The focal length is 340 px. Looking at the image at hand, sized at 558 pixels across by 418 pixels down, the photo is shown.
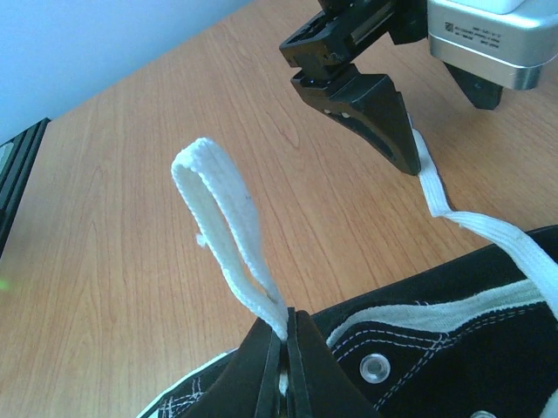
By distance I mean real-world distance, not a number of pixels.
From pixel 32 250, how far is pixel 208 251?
0.709 ft

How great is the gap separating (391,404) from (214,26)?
503 mm

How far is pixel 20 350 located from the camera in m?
0.260

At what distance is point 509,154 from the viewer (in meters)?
0.190

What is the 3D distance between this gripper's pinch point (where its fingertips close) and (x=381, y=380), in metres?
0.040

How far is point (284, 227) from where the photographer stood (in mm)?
225

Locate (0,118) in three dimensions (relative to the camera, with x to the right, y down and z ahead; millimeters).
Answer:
(-451, -145, 546)

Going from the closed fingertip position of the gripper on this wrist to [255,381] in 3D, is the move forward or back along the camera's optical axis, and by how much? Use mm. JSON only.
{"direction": "back", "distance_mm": 38}

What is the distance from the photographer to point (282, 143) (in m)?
0.274

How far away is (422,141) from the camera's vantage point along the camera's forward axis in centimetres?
21.8

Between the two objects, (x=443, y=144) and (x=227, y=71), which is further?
(x=227, y=71)

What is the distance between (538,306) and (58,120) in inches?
24.07

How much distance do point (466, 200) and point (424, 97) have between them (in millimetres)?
92

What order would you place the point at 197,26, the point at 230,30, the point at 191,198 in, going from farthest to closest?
1. the point at 197,26
2. the point at 230,30
3. the point at 191,198

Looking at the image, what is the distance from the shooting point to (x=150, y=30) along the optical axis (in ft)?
1.661

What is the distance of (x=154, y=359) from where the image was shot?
0.681 feet

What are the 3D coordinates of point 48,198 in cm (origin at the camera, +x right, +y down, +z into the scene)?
(-26.3, -1.2, 38.4)

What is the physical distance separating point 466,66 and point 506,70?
2.1cm

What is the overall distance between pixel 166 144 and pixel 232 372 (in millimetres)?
320

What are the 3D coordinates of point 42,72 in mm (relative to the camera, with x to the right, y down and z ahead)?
(-359, -206, 511)

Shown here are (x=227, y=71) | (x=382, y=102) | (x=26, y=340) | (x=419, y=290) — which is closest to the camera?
(x=419, y=290)

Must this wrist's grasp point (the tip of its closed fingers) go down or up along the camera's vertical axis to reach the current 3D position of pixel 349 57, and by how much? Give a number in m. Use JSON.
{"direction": "up", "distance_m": 0.100}

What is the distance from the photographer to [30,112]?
550mm

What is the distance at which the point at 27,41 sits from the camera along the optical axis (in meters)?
0.480

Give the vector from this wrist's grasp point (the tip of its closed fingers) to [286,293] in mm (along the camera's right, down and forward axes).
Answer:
(3, 15, 102)

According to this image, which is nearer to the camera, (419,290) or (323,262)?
(419,290)

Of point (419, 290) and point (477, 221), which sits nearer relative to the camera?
point (419, 290)
